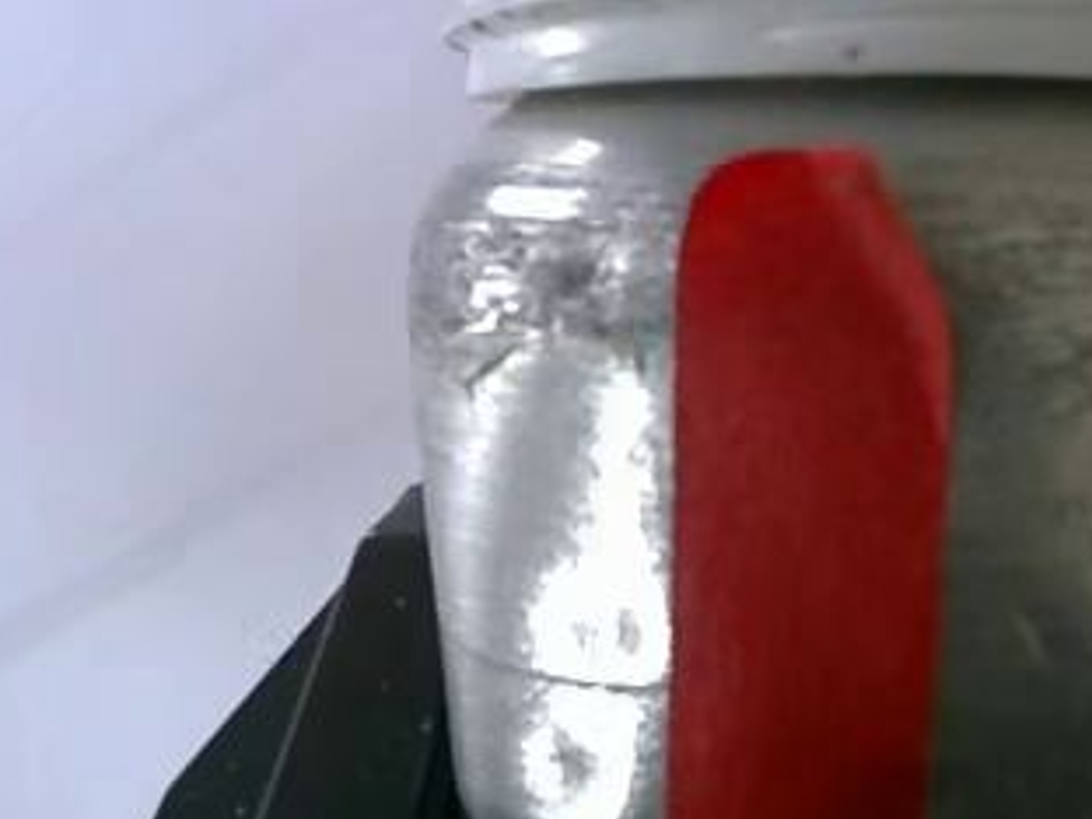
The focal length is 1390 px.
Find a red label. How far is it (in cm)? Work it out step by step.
Position in the image: (810, 666)
Endpoints: (671, 687), (937, 693)
Size in the image = √((937 − 671)² + (693 − 687)²) = 266 px
Real size ≈ 1.1 cm
Distance = focal length × real size / size in the image = 1390 × 1.1 / 266 = 5.7 cm
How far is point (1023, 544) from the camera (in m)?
0.055
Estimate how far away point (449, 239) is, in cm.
6.4
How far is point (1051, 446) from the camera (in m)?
0.055
